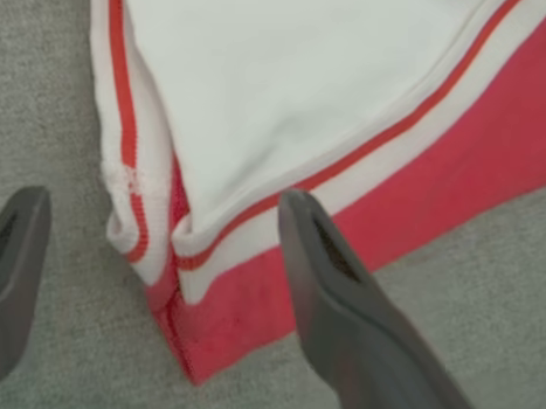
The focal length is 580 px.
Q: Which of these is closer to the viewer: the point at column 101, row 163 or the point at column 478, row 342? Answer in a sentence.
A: Pretty sure it's the point at column 101, row 163.
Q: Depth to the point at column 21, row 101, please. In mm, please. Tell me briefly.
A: 120mm or so.
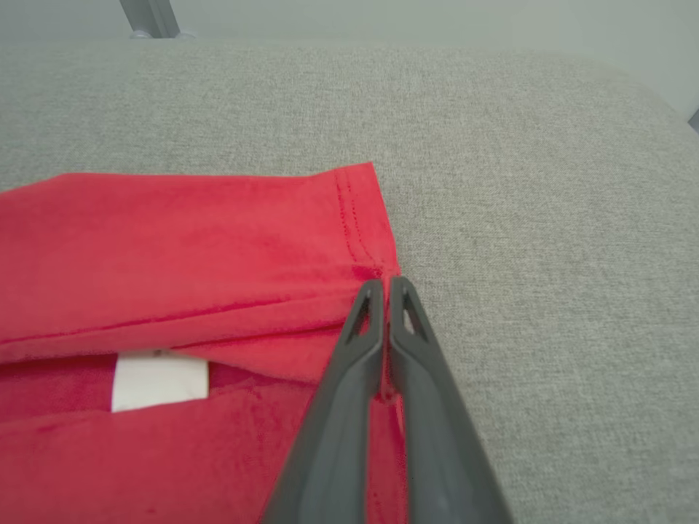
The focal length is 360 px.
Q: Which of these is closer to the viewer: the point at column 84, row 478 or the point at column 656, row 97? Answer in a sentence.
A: Pretty sure it's the point at column 84, row 478.
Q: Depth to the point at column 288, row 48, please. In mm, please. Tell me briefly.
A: 263mm or so.
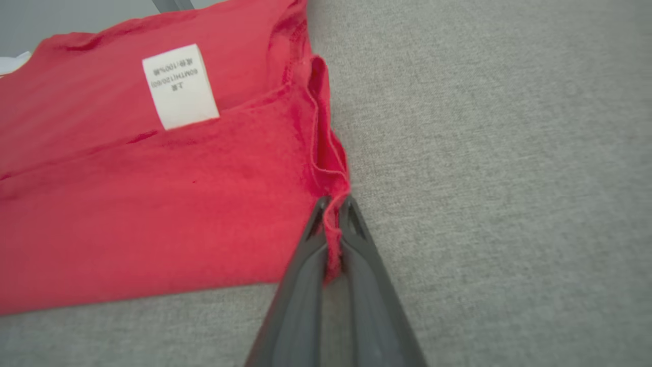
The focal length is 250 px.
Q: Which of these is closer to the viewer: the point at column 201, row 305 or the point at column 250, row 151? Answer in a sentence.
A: Pretty sure it's the point at column 201, row 305.
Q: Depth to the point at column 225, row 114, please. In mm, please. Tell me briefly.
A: 120mm or so.
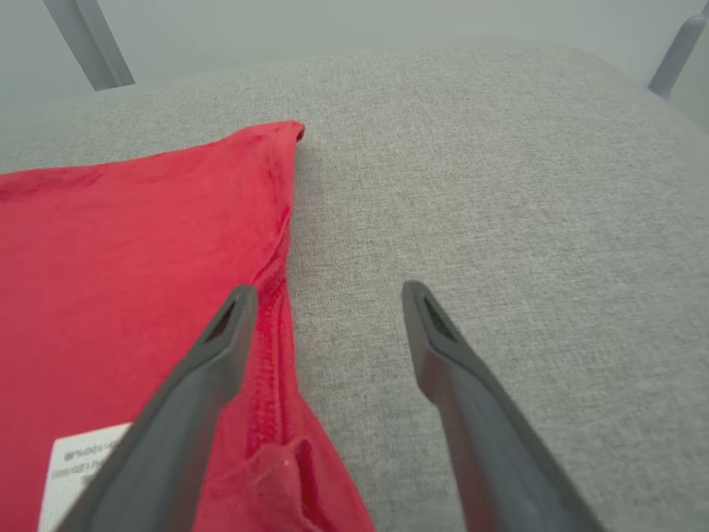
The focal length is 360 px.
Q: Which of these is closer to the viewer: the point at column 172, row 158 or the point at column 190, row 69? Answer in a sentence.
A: Pretty sure it's the point at column 172, row 158.
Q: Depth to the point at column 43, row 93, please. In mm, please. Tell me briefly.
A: 539mm or so.
